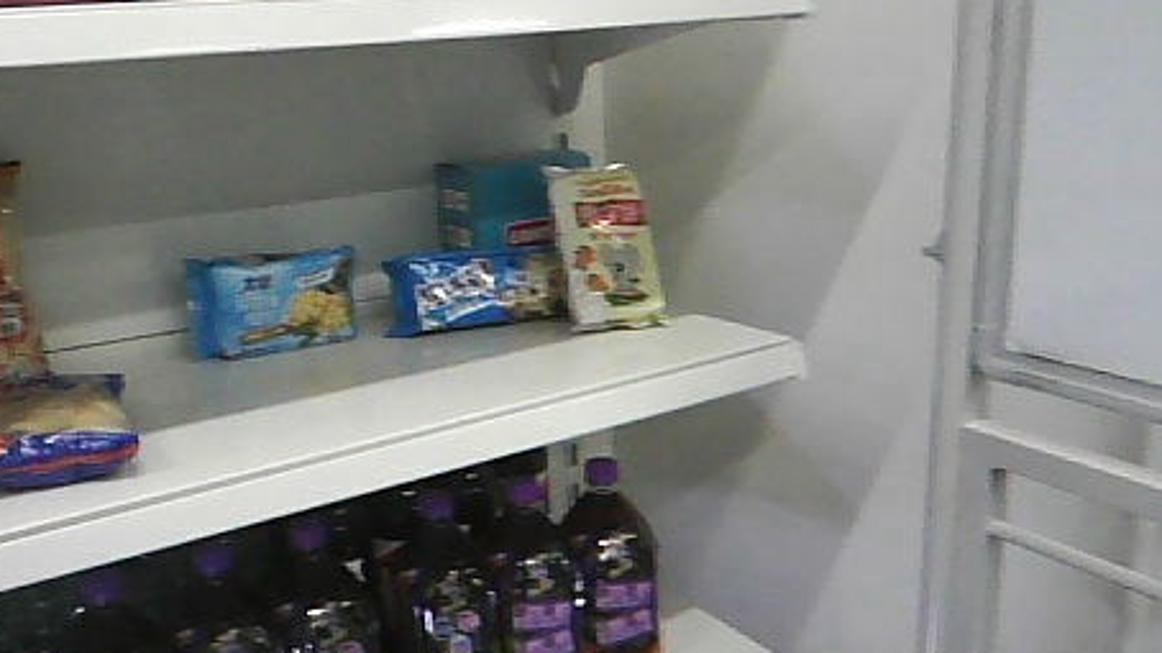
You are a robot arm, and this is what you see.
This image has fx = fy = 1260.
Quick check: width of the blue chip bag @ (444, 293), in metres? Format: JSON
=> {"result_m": 0.068}
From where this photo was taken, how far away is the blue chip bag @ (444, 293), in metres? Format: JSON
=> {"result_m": 1.140}
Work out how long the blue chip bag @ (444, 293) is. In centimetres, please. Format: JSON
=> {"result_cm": 16.4}
